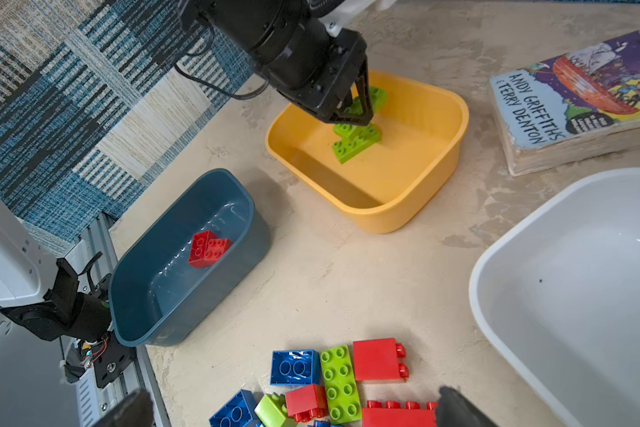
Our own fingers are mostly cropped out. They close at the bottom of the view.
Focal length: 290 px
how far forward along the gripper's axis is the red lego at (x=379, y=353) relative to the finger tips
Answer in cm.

13.6 cm

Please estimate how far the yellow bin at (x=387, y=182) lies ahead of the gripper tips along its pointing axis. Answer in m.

0.313 m

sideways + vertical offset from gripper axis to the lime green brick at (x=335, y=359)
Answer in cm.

right 4.0 cm, down 14.6 cm

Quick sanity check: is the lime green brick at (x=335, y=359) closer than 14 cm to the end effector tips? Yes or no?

no

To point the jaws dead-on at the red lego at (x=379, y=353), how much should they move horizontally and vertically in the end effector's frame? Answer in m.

right 0.075 m, down 0.115 m

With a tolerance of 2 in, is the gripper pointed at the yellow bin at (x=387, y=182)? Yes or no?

no

